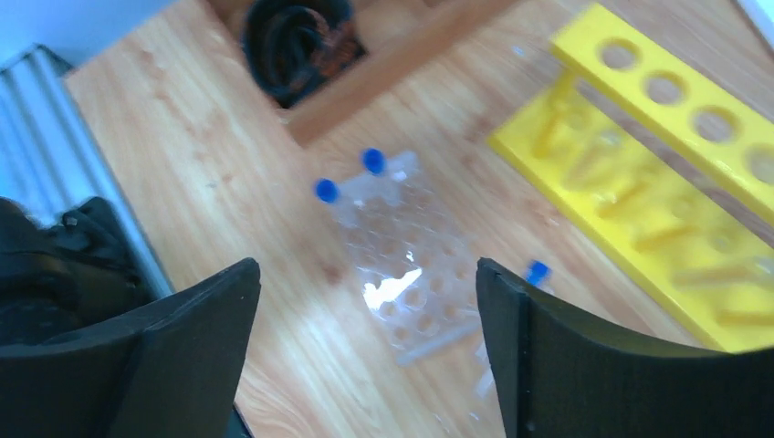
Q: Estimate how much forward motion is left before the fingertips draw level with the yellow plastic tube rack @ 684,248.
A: It's 2.9 inches.
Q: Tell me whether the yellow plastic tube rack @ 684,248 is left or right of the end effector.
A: Right, I think.
